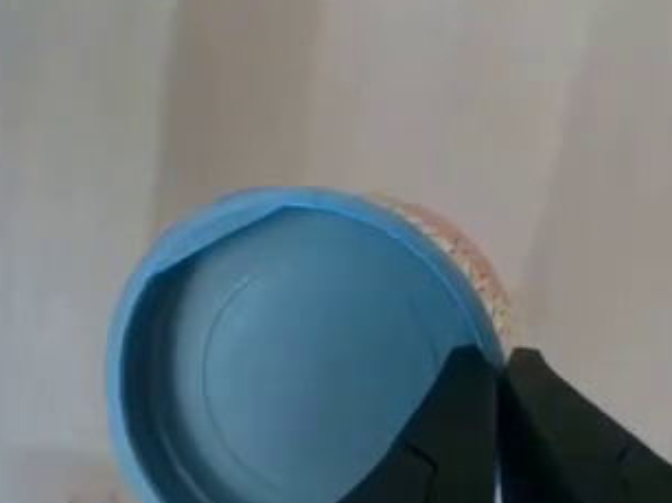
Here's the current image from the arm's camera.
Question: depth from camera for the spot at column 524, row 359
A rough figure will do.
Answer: Approx. 0.10 meters

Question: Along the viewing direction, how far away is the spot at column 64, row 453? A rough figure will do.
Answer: Approx. 0.29 meters

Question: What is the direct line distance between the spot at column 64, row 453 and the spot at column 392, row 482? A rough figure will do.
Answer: Approx. 0.26 meters

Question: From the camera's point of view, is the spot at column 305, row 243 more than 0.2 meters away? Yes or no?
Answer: No

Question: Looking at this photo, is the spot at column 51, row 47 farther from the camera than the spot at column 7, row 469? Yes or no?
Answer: No

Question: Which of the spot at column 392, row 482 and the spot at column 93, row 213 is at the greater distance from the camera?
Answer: The spot at column 93, row 213

